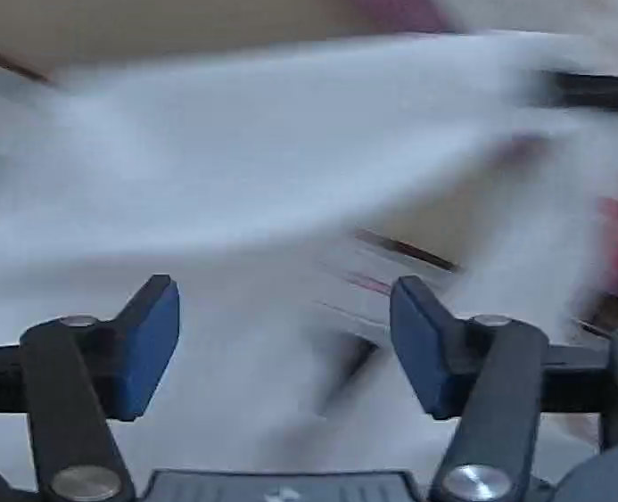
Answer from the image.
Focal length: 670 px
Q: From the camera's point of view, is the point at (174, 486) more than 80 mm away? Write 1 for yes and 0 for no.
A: 0
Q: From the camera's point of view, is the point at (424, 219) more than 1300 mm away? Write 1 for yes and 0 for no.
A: 0
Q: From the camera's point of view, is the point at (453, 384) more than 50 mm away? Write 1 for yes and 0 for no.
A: 1
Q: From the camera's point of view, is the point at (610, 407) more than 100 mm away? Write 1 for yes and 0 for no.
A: 0
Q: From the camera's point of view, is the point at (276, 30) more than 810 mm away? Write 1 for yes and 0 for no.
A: 0
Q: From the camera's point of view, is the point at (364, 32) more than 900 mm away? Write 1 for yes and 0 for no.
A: 0
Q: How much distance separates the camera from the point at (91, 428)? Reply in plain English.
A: The camera is 76 mm from the point at (91, 428).
